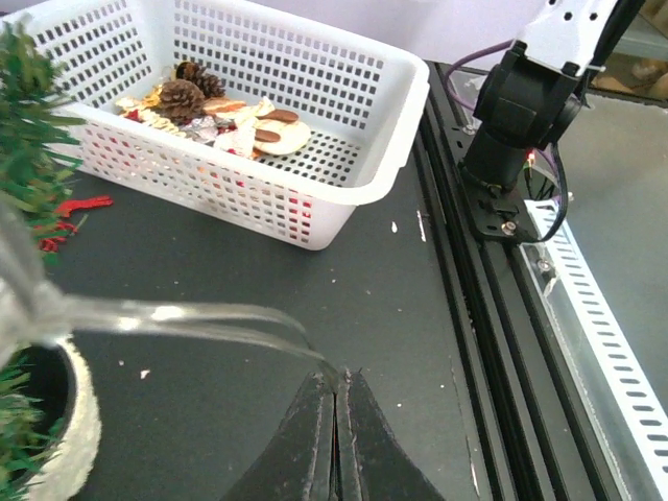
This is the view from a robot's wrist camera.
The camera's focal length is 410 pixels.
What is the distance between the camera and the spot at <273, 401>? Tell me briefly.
27.6 centimetres, roughly.
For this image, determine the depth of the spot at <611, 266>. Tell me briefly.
That's 42.3 centimetres.
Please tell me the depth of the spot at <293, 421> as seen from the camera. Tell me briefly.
It's about 7.0 centimetres away.
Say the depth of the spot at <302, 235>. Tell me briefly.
Approximately 34.0 centimetres.
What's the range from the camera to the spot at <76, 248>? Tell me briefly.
It's 32.8 centimetres away.
